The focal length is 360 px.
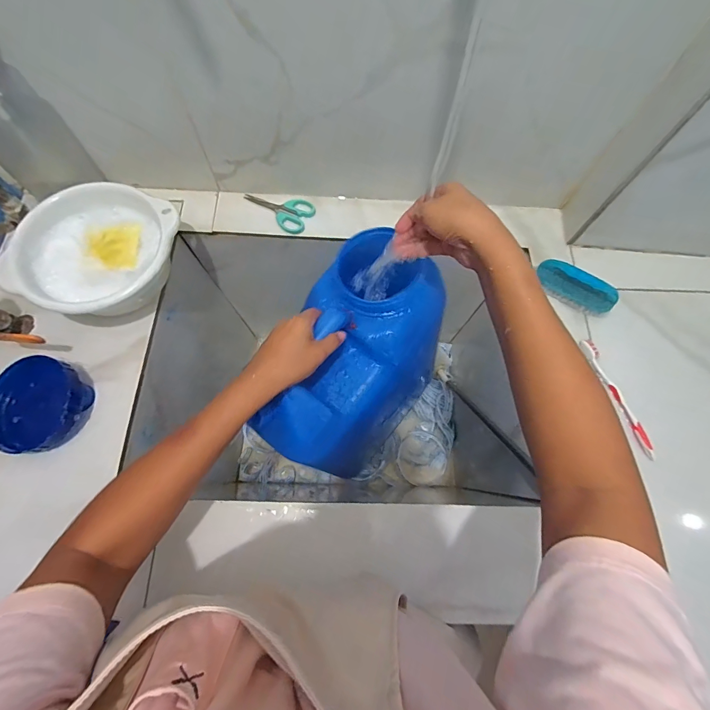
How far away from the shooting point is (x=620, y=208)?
20.61 inches

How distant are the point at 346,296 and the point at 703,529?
87.2 cm

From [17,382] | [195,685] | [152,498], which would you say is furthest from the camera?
[17,382]

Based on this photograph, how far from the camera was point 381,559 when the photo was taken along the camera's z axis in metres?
0.450

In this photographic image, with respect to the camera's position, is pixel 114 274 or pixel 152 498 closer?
pixel 152 498

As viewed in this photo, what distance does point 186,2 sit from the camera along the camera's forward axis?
0.394 metres

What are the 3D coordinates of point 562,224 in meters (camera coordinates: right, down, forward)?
(0.350, -0.219, 0.610)

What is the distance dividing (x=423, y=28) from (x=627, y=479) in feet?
1.611

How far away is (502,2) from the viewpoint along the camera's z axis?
39.0 cm

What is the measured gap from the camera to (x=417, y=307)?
18.67 inches

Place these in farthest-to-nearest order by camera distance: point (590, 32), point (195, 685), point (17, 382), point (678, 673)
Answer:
1. point (17, 382)
2. point (590, 32)
3. point (195, 685)
4. point (678, 673)

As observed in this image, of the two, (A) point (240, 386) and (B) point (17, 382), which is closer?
(A) point (240, 386)

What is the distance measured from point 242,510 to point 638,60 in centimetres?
72.7

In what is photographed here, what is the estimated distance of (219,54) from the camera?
0.434 meters

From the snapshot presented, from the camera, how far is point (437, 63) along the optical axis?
1.440 ft

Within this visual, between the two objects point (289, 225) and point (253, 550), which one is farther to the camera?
point (289, 225)

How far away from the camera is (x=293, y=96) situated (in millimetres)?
479

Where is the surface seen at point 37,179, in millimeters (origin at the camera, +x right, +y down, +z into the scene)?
(-472, -260, 540)

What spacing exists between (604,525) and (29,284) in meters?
0.657

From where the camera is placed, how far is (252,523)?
45.2 cm

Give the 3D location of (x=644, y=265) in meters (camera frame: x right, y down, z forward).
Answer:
(0.532, -0.165, 0.668)

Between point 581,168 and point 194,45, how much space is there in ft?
1.816

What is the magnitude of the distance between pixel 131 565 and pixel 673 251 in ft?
2.773
